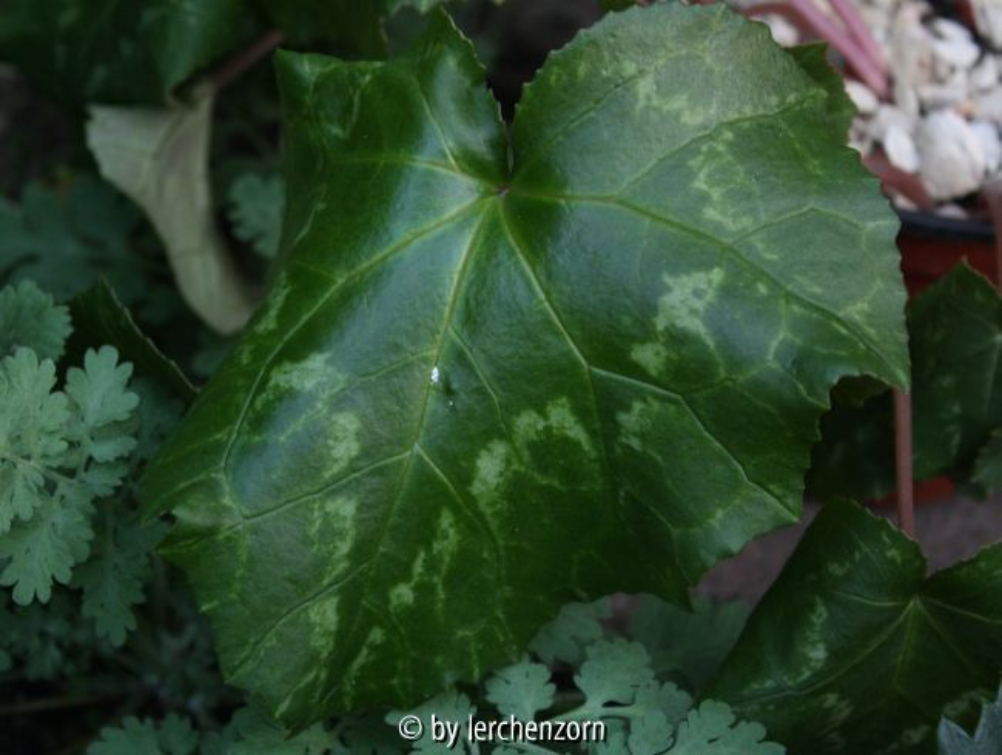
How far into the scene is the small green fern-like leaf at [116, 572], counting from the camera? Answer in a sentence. The small green fern-like leaf at [116, 572] has a depth from the camera of 35.4 cm.
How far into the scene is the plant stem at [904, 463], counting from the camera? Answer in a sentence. The plant stem at [904, 463] has a depth from the camera of 36.4 cm.
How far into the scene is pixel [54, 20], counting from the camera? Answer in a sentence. Pixel [54, 20] has a depth from the camera of 44.2 cm.
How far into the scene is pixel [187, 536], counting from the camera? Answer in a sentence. Pixel [187, 536] has a depth from the camera of 33.2 cm.
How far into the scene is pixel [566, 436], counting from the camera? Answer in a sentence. Pixel [566, 436] has a depth from the camera of 33.7 cm.
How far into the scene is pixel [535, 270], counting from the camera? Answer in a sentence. Pixel [535, 270] has a depth from the camera of 33.6 cm.
